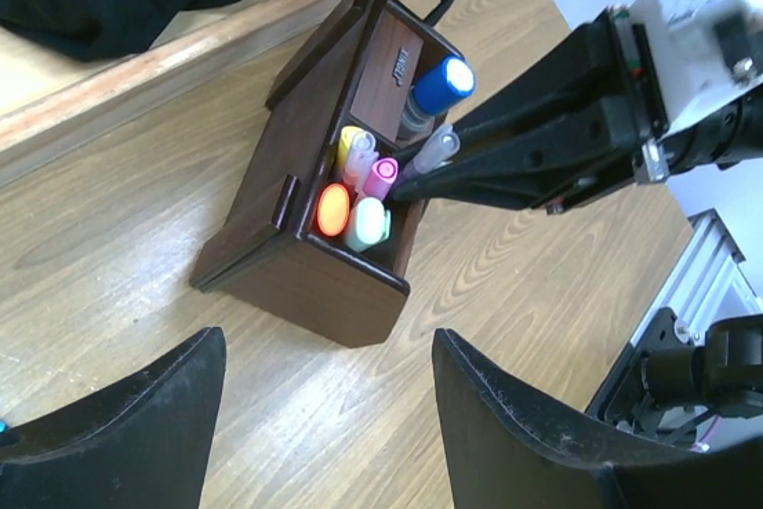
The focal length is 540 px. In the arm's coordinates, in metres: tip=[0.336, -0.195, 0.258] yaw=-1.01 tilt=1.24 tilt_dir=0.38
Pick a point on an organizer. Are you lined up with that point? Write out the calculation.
Organizer: pixel (352, 73)
Going straight down, the gripper lands at: (163, 404)
Gap right in the picture ≈ 0.055 m
Gap up in the picture ≈ 0.170 m
Picture right, in the arm's axes = (cos(yaw), sin(yaw)) = (cos(-1.01), sin(-1.01)) = (0.532, -0.847)
Picture up, in the arm's axes = (-sin(yaw), cos(yaw)) = (0.847, 0.532)
Move = gap right × picture right + gap up × picture up = 0.055 × (0.532, -0.847) + 0.170 × (0.847, 0.532) = (0.173, 0.044) m
Target = tip + move = (0.336, -0.195) + (0.173, 0.044) = (0.509, -0.151) m
Distance to move = √(0.173² + 0.044²) = 0.179 m
Lined up (within 0.02 m)? 0.179 ≥ 0.02, so no
